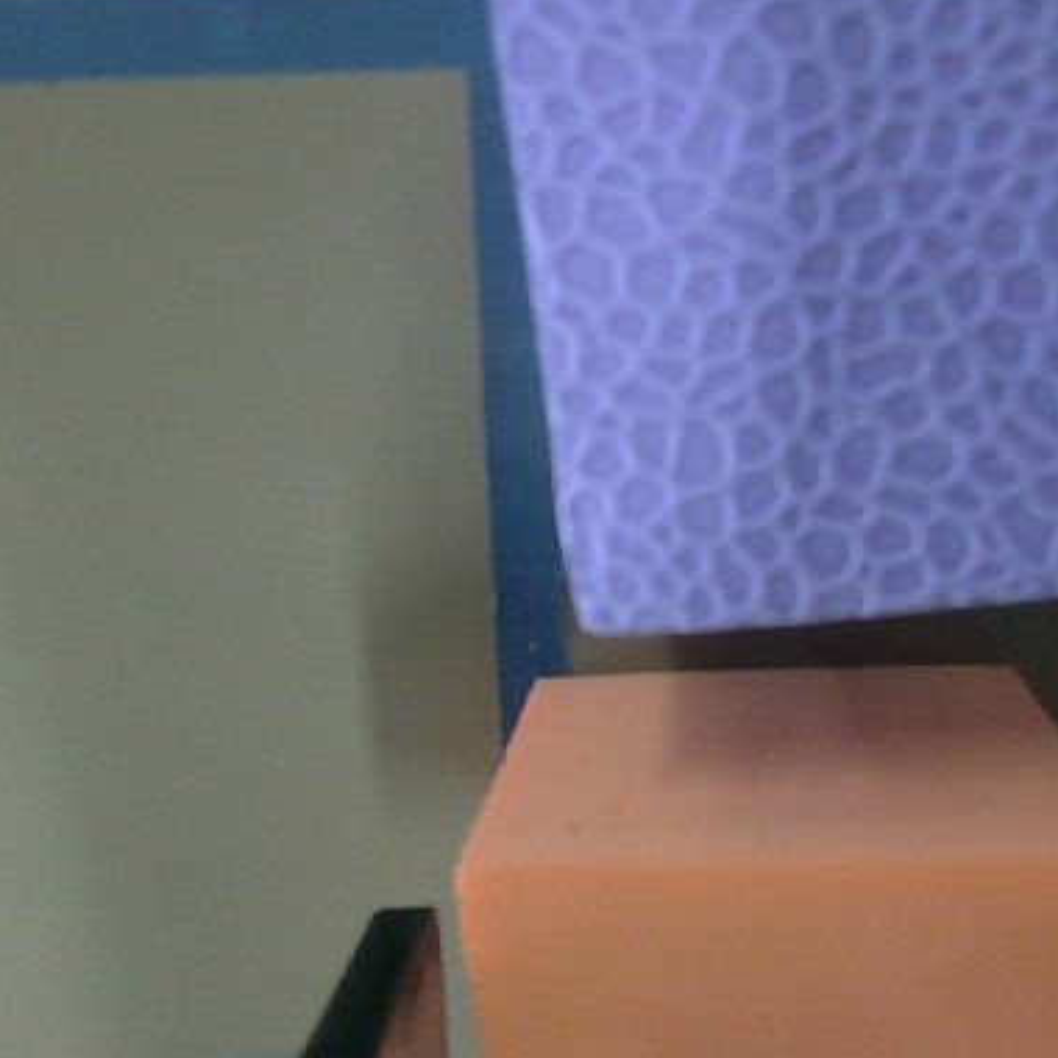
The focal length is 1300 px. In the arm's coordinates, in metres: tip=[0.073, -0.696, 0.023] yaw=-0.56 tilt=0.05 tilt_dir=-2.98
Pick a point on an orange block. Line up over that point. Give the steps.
Orange block: at (808, 922)
Where the gripper would land: (779, 949)
Gap right in the picture ≈ 0.003 m
Gap up in the picture ≈ 0.024 m
Picture right, in the arm's axes = (cos(yaw), sin(yaw)) = (cos(-0.56), sin(-0.56)) = (0.847, -0.531)
Picture up, in the arm's axes = (-sin(yaw), cos(yaw)) = (0.531, 0.847)
Move = gap right · picture right + gap up · picture up = 0.003 · (0.847, -0.531) + 0.024 · (0.531, 0.847) = (0.015, 0.019) m
Target = tip + move = (0.073, -0.696) + (0.015, 0.019) = (0.088, -0.677) m
Distance to move = √(0.015² + 0.019²) = 0.024 m
Lined up to begin with (within 0.02 m)? 0.024 ≥ 0.02, so no
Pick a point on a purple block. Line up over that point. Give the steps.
Purple block: at (925, 263)
Where the gripper would land: (779, 949)
Gap right in the picture ≈ 0.011 m
Gap up in the picture ≈ 0.079 m
Picture right, in the arm's axes = (cos(yaw), sin(yaw)) = (cos(-0.56), sin(-0.56)) = (0.847, -0.531)
Picture up, in the arm's axes = (-sin(yaw), cos(yaw)) = (0.531, 0.847)
Move = gap right · picture right + gap up · picture up = 0.011 · (0.847, -0.531) + 0.079 · (0.531, 0.847) = (0.051, 0.061) m
Target = tip + move = (0.073, -0.696) + (0.051, 0.061) = (0.124, -0.635) m
Distance to move = √(0.051² + 0.061²) = 0.080 m
Lined up to begin with (within 0.02 m)? 0.080 ≥ 0.02, so no
